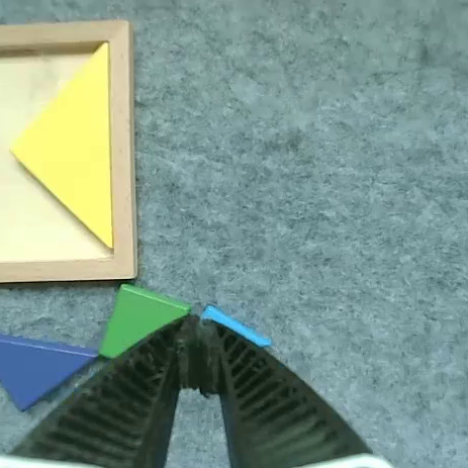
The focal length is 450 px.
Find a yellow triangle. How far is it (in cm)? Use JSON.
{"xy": [63, 147], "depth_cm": 21.4}
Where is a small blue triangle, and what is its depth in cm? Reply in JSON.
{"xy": [29, 366], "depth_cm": 21.9}
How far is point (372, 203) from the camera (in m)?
0.214
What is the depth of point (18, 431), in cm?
23.1
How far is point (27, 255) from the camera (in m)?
0.225
